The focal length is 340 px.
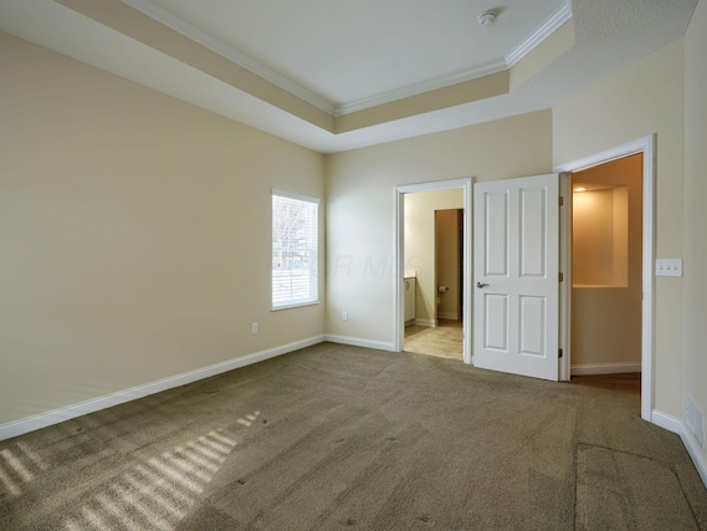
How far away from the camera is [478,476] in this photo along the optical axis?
198cm

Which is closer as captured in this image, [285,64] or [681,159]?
[681,159]

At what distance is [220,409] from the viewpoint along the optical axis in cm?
282

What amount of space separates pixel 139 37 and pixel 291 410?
304 centimetres

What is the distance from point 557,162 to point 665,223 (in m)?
1.26

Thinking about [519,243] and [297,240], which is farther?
[297,240]

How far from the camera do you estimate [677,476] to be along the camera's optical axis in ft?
6.56

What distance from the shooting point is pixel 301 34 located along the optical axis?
9.21 feet

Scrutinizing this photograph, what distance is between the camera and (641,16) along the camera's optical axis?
225cm

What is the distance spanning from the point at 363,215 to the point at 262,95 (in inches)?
81.6

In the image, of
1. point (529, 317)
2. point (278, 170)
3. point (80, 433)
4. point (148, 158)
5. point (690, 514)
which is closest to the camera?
point (690, 514)

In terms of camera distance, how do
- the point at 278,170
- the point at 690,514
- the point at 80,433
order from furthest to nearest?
the point at 278,170, the point at 80,433, the point at 690,514

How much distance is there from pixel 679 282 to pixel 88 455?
4.15m

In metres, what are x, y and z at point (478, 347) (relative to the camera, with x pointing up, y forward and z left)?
(-0.94, 3.99, -1.44)

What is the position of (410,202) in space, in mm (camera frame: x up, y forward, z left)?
(1209, 6564, -1080)

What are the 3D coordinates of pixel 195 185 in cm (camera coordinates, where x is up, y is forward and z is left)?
(81, 346, 161)

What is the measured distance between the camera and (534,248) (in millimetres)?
3625

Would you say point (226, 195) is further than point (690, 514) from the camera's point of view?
Yes

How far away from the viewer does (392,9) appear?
8.35ft

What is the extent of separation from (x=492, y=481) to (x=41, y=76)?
4.02 meters

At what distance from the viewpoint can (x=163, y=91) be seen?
3.14m

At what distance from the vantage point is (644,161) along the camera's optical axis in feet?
8.91

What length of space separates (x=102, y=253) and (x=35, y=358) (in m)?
0.89
